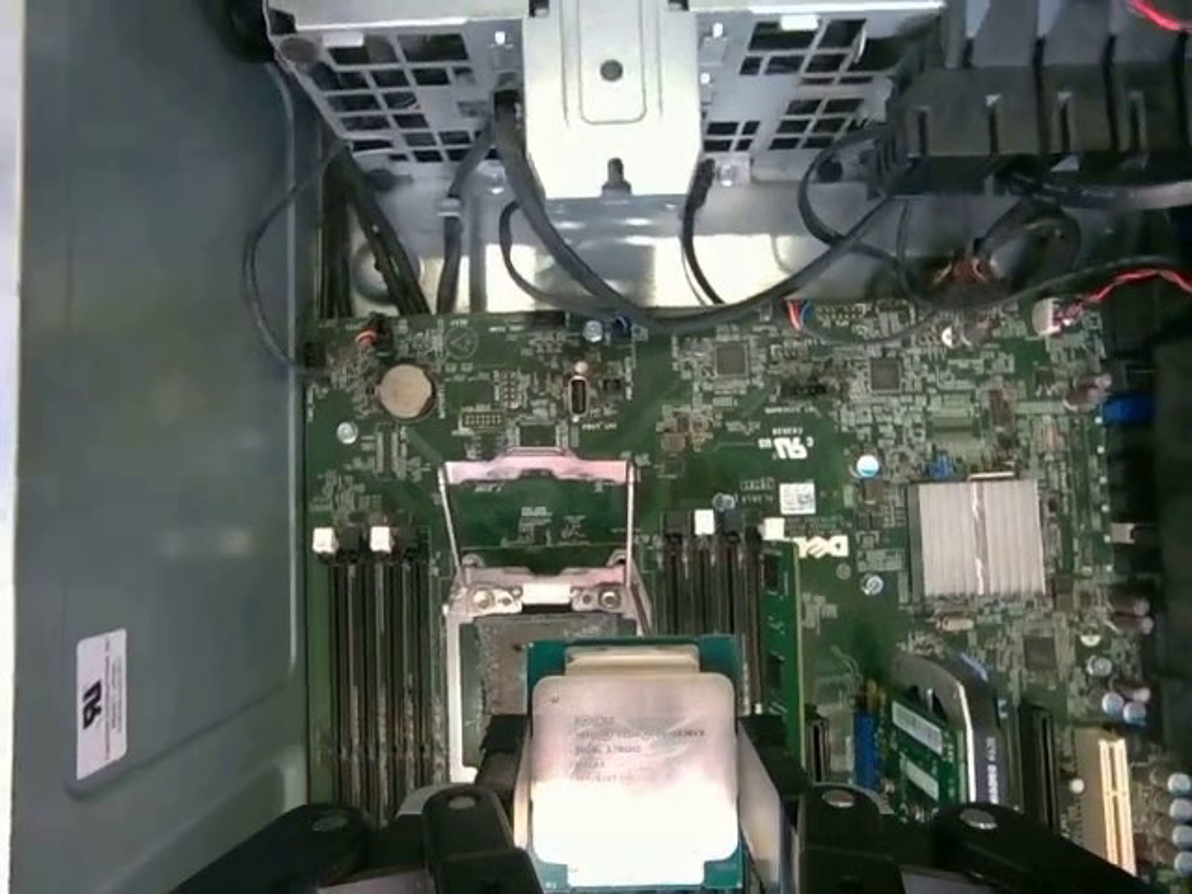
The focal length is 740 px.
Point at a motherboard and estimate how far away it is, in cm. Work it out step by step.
Position in the image: (876, 513)
Endpoints: (308, 593), (1146, 600)
Apparent size = √((1146 − 308)² + (600 − 593)²) = 838 px
True size ≈ 30.9 cm
Distance from the camera = focal length × true size ÷ apparent size = 740 × 30.9 ÷ 838 = 27.3 cm
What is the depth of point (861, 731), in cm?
26.4
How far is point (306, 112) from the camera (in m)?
0.286
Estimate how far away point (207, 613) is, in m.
0.212
